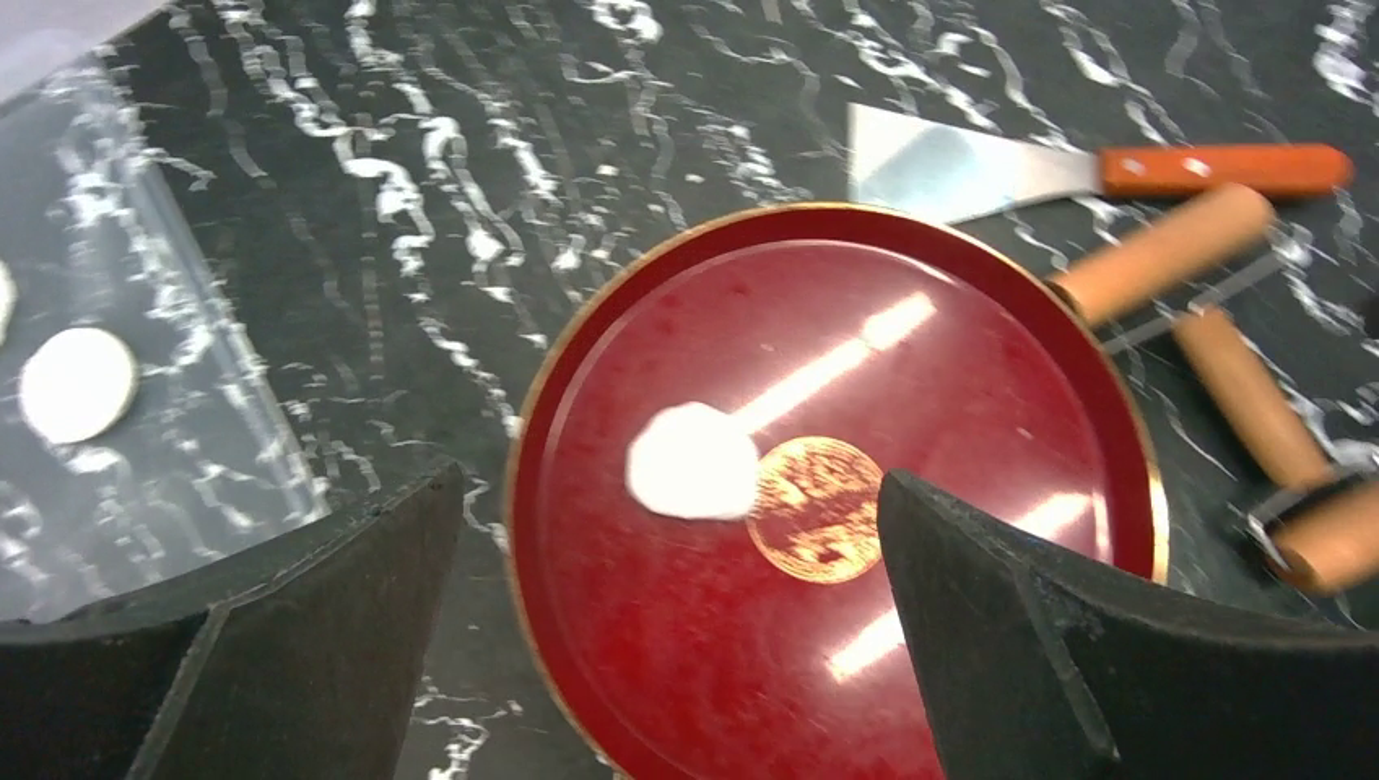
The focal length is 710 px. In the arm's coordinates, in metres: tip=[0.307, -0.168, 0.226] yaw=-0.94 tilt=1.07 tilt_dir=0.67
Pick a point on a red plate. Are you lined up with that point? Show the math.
Red plate: at (825, 317)
Spot straight below the gripper: (694, 509)
Error right in the image: about 0.067 m
Error up in the image: about 0.098 m
Image right, in the arm's axes = (cos(yaw), sin(yaw)) = (cos(-0.94), sin(-0.94)) = (0.590, -0.808)
Image up, in the arm's axes = (-sin(yaw), cos(yaw)) = (0.808, 0.590)
Move = error right * image right + error up * image up = 0.067 * (0.590, -0.808) + 0.098 * (0.808, 0.590) = (0.119, 0.004) m
New position = tip + move = (0.307, -0.168) + (0.119, 0.004) = (0.426, -0.164) m
Length of the move = sqrt(0.119^2 + 0.004^2) = 0.119 m
Lined up (within 0.02 m)? 0.119 >= 0.02, so no
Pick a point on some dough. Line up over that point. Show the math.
Dough: at (691, 454)
Spot straight below the gripper: (694, 509)
Error right in the image: about -0.001 m
Error up in the image: about 0.027 m
Image right, in the arm's axes = (cos(yaw), sin(yaw)) = (cos(-0.94), sin(-0.94)) = (0.590, -0.808)
Image up, in the arm's axes = (-sin(yaw), cos(yaw)) = (0.808, 0.590)
Move = error right * image right + error up * image up = -0.001 * (0.590, -0.808) + 0.027 * (0.808, 0.590) = (0.021, 0.017) m
New position = tip + move = (0.307, -0.168) + (0.021, 0.017) = (0.328, -0.151) m
Length of the move = sqrt(0.021^2 + 0.017^2) = 0.027 m
Lined up before the move (within 0.02 m)? 0.027 >= 0.02, so no
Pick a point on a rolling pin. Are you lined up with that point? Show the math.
Rolling pin: at (1324, 540)
Spot straight below the gripper: (694, 509)
Error right in the image: about 0.280 m
Error up in the image: about -0.013 m
Image right, in the arm's axes = (cos(yaw), sin(yaw)) = (cos(-0.94), sin(-0.94)) = (0.590, -0.808)
Image up, in the arm's axes = (-sin(yaw), cos(yaw)) = (0.808, 0.590)
Move = error right * image right + error up * image up = 0.280 * (0.590, -0.808) + (-0.013) * (0.808, 0.590) = (0.155, -0.234) m
New position = tip + move = (0.307, -0.168) + (0.155, -0.234) = (0.462, -0.402) m
Length of the move = sqrt(0.155^2 + (-0.234)^2) = 0.281 m
Lined up (within 0.02 m)? 0.281 >= 0.02, so no
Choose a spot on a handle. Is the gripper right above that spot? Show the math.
Handle: at (1213, 226)
Spot straight below the gripper: (694, 509)
Error right in the image: about 0.249 m
Error up in the image: about 0.134 m
Image right, in the arm's axes = (cos(yaw), sin(yaw)) = (cos(-0.94), sin(-0.94)) = (0.590, -0.808)
Image up, in the arm's axes = (-sin(yaw), cos(yaw)) = (0.808, 0.590)
Move = error right * image right + error up * image up = 0.249 * (0.590, -0.808) + 0.134 * (0.808, 0.590) = (0.255, -0.122) m
New position = tip + move = (0.307, -0.168) + (0.255, -0.122) = (0.562, -0.290) m
Length of the move = sqrt(0.255^2 + (-0.122)^2) = 0.283 m
Lined up (within 0.02 m)? 0.283 >= 0.02, so no
